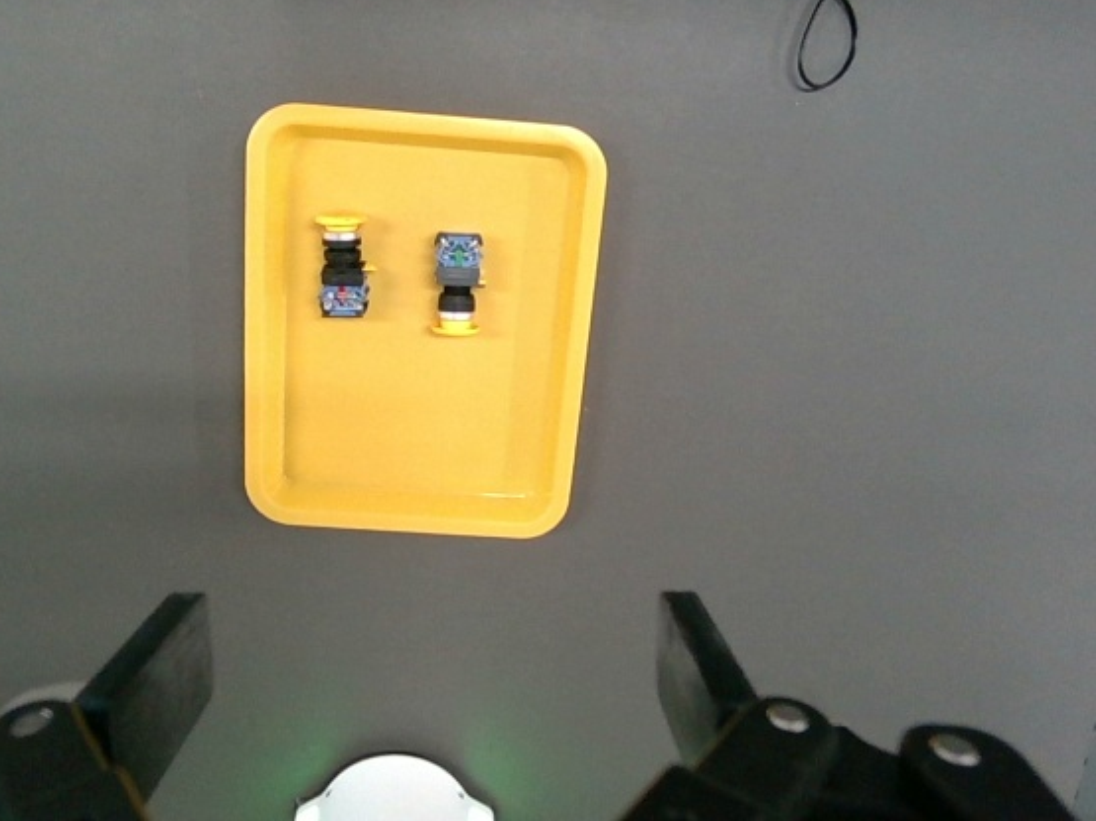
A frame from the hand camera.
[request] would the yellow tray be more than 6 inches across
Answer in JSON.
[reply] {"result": true}
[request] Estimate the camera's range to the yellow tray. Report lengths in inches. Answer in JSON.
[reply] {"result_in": 25.3}
